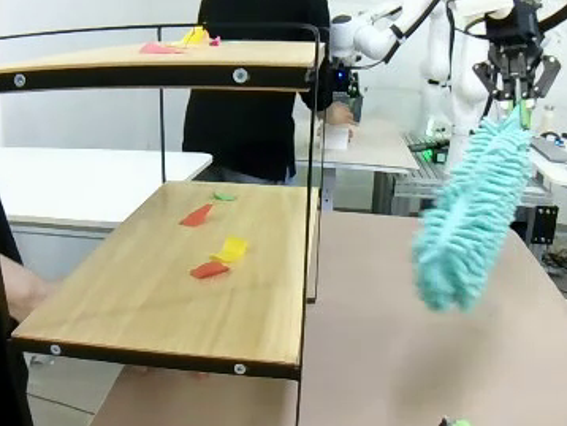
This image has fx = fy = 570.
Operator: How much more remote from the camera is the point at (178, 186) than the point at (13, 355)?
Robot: Approx. 34 cm.
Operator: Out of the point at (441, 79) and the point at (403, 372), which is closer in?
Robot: The point at (403, 372).
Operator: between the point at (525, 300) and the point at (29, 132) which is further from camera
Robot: The point at (29, 132).
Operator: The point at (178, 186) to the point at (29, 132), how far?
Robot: Approx. 159 cm.
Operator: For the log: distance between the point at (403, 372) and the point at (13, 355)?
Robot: Approx. 42 cm.
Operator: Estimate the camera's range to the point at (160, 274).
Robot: Approx. 46 cm.
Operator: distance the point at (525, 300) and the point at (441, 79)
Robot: Approx. 203 cm.
